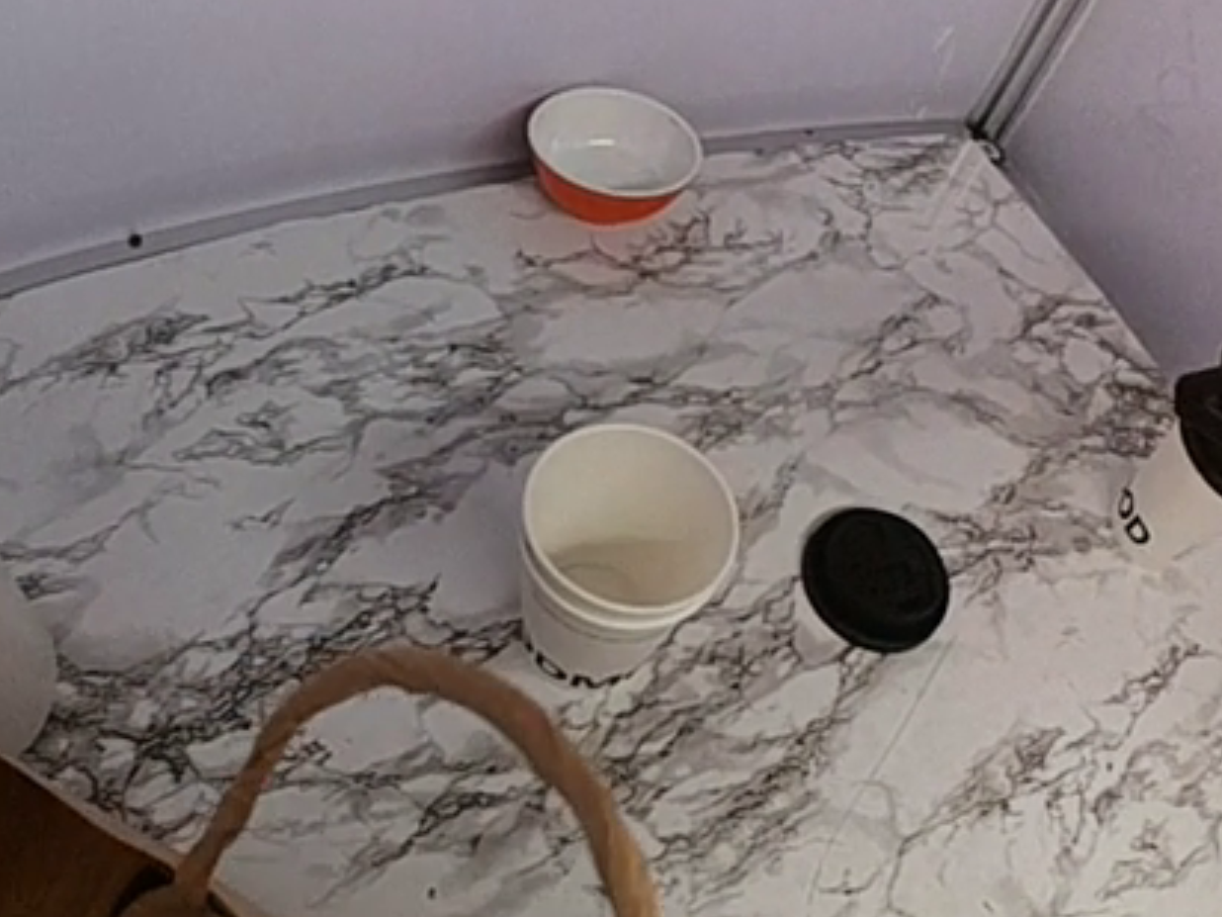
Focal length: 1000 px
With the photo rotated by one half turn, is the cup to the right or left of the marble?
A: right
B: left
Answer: A
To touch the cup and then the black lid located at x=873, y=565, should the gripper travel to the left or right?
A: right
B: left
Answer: A
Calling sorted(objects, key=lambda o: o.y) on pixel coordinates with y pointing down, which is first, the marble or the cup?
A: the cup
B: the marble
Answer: A
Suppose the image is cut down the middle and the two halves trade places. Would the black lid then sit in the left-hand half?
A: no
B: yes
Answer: B
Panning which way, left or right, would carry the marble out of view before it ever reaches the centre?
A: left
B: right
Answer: A
